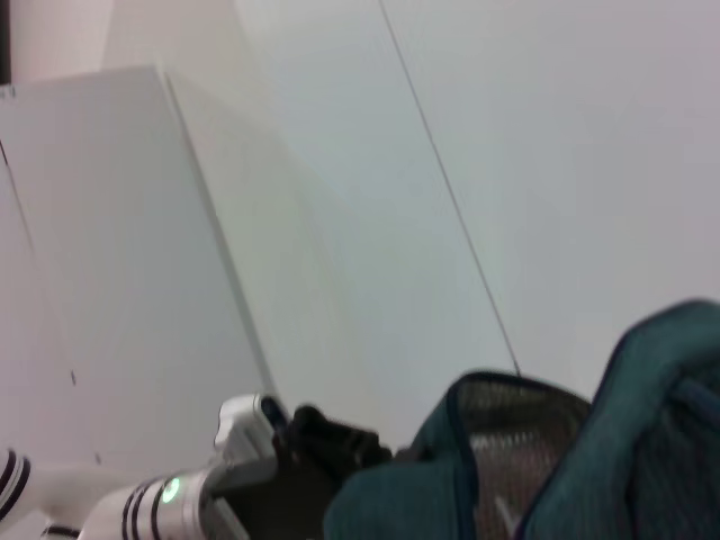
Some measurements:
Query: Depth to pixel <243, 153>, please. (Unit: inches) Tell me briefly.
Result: The distance from the camera to pixel <243, 153> is 53.0 inches.
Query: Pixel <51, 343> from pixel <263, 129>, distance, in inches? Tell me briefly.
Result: Measured point to point, pixel <51, 343> and pixel <263, 129> are 25.5 inches apart.
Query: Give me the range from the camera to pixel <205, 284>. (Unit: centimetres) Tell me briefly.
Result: Relative to the camera, pixel <205, 284> sits at a depth of 155.0 centimetres.
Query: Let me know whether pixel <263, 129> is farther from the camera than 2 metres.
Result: No
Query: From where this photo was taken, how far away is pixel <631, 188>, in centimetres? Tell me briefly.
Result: Seen from the camera, pixel <631, 188> lies at a depth of 62.9 centimetres.
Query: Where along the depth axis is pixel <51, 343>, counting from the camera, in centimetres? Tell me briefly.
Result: From the viewpoint of this photo, pixel <51, 343> is 142.8 centimetres away.
